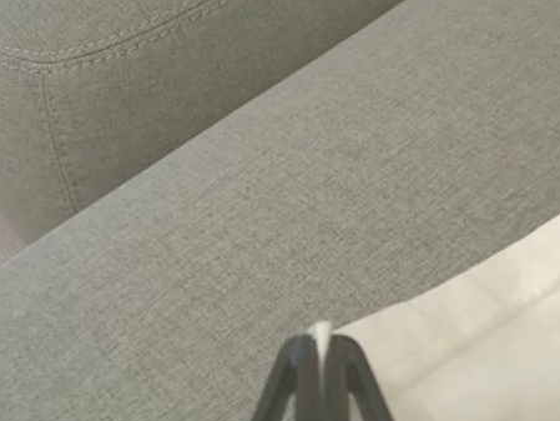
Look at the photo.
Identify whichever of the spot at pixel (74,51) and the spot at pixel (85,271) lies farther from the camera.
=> Farther: the spot at pixel (74,51)
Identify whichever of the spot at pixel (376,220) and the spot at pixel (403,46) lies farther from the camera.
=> Farther: the spot at pixel (403,46)
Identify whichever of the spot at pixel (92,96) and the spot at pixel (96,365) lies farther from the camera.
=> Farther: the spot at pixel (92,96)
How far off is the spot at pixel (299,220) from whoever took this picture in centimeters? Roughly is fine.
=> I'd estimate 21cm.
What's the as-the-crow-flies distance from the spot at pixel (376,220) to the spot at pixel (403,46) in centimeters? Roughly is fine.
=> Roughly 10cm in a straight line.
